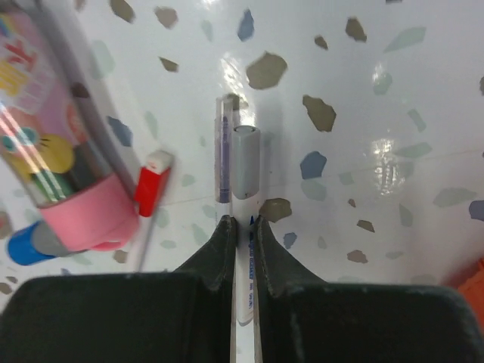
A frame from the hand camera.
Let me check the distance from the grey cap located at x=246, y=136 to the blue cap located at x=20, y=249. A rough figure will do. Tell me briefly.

Just about 0.18 metres.

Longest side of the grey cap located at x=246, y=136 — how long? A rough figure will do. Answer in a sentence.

That's around 0.03 metres.

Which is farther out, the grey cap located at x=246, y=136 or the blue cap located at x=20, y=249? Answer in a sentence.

I'd go with the blue cap.

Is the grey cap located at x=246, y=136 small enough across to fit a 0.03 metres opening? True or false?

true

